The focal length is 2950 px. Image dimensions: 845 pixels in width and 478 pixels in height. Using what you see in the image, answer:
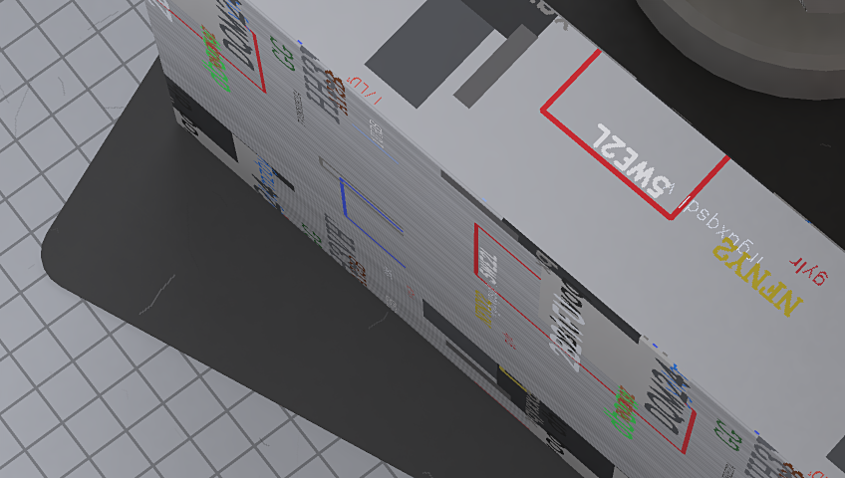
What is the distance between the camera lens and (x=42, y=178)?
1.005m

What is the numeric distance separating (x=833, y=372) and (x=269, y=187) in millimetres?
260

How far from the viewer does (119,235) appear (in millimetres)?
997

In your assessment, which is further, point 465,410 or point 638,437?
point 465,410

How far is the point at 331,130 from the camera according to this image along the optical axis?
861mm

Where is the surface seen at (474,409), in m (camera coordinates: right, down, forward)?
(0.017, 0.056, 0.976)

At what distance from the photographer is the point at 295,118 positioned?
88.1cm

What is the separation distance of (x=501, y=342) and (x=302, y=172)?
0.277 feet

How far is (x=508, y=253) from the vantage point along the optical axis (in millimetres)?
820

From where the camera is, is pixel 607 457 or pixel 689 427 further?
pixel 607 457

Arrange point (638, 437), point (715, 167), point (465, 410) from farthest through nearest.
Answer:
point (465, 410) > point (638, 437) > point (715, 167)

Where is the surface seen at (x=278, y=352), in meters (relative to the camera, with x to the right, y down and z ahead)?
(-0.048, 0.038, 0.984)

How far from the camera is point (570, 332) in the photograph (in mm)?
836

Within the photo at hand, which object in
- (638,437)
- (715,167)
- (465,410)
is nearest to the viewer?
(715,167)

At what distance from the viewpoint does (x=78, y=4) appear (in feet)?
3.363

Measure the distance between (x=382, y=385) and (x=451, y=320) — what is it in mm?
56

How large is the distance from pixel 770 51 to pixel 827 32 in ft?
0.065

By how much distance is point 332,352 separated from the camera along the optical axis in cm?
98.3

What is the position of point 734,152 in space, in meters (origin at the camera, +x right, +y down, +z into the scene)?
(0.106, -0.029, 1.003)

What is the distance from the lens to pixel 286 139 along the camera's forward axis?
911 mm

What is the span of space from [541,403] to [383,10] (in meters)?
0.169

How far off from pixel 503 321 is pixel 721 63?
0.159m
